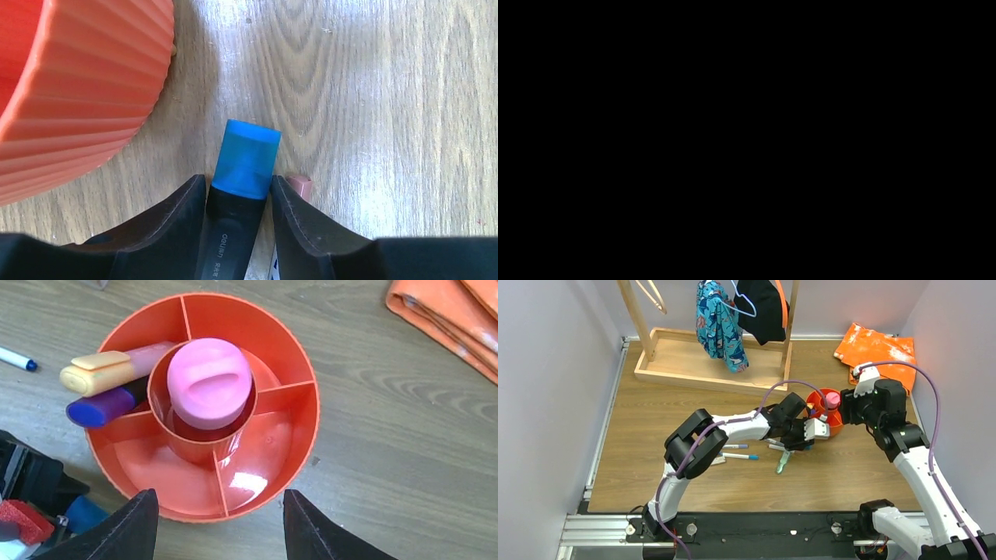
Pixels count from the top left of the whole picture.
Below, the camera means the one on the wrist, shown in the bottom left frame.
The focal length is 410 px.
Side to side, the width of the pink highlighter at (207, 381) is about 4.1 cm.
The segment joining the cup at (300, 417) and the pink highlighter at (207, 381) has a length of 12.1 cm.
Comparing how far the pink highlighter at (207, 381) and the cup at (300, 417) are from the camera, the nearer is the pink highlighter.
